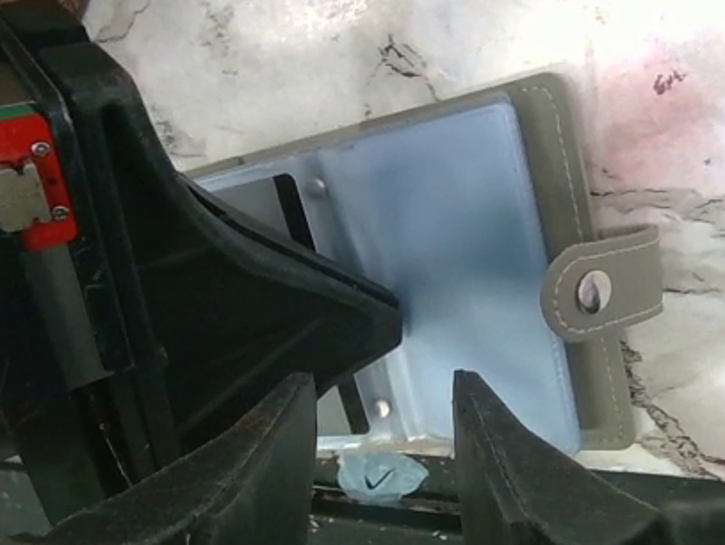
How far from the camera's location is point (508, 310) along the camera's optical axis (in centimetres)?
18.2

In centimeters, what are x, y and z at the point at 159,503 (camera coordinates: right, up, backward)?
(-2.3, -2.7, -8.2)

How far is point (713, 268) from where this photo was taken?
0.549 feet

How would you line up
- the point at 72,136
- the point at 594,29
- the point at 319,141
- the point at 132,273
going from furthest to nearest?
the point at 319,141, the point at 594,29, the point at 132,273, the point at 72,136

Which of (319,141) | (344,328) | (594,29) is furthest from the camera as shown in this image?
(319,141)

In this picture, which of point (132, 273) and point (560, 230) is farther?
point (560, 230)

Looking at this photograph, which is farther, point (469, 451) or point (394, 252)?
point (394, 252)

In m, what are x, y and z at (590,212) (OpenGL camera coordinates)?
(0.059, 0.015, -0.177)

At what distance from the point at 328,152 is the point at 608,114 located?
0.076 metres

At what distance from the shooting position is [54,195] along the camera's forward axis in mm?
104

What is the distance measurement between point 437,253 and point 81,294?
99mm

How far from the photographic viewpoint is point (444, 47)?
184mm

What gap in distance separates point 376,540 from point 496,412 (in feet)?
0.519

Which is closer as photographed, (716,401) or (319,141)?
(716,401)

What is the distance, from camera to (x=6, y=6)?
0.133 metres

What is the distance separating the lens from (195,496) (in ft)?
0.277

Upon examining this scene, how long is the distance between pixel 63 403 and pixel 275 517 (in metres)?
0.041

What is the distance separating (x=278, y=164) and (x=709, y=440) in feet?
0.469

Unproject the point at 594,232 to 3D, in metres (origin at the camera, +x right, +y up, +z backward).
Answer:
(0.060, 0.010, -0.178)

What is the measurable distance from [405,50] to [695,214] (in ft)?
0.283

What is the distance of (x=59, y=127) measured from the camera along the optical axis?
100 millimetres

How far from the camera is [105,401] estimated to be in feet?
0.441

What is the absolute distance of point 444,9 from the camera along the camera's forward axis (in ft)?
0.593
